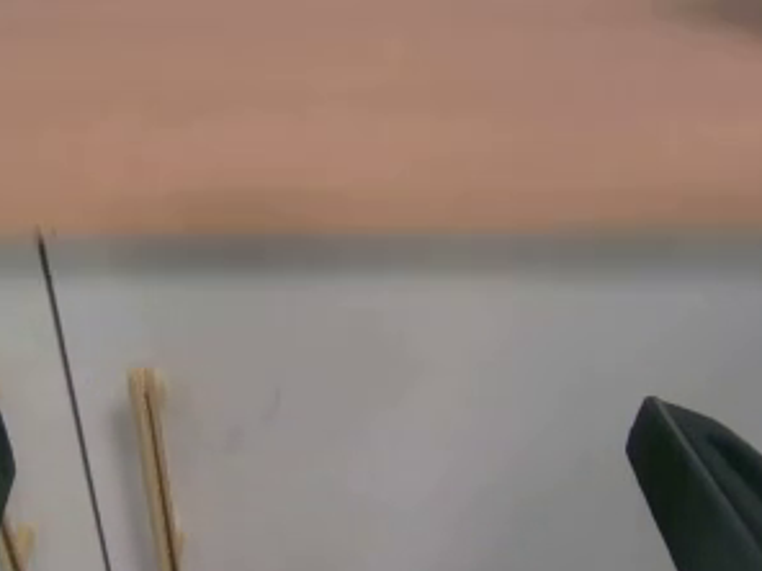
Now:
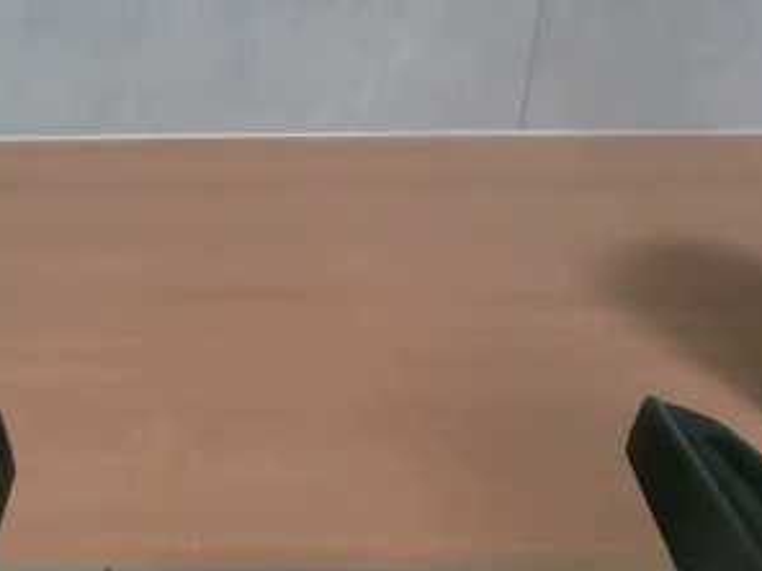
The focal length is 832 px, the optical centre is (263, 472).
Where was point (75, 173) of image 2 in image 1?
out of view
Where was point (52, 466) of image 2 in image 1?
out of view
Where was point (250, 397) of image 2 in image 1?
[241, 92]
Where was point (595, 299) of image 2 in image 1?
[664, 42]
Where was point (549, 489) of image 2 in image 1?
[638, 154]
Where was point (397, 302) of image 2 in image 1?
[423, 40]
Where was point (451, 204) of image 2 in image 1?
out of view
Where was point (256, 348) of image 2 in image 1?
[249, 64]
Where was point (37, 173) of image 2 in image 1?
out of view
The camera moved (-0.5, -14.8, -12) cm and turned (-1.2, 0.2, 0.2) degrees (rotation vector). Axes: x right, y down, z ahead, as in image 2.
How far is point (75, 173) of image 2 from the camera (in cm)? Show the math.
Same point in image 1: out of view, so can't triangulate
Estimated depth ≈ 81.0 cm
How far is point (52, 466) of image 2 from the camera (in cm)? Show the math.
Same point in image 1: out of view, so can't triangulate
Estimated depth ≈ 46.7 cm
